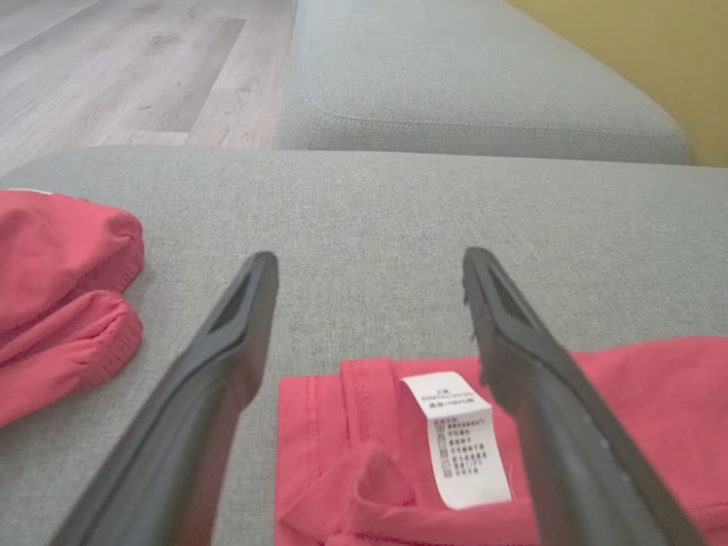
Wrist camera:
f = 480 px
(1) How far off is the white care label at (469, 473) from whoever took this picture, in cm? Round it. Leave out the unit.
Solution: 17
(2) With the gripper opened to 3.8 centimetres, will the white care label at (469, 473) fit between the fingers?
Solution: Yes.
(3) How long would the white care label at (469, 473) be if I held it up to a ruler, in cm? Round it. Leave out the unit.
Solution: 5
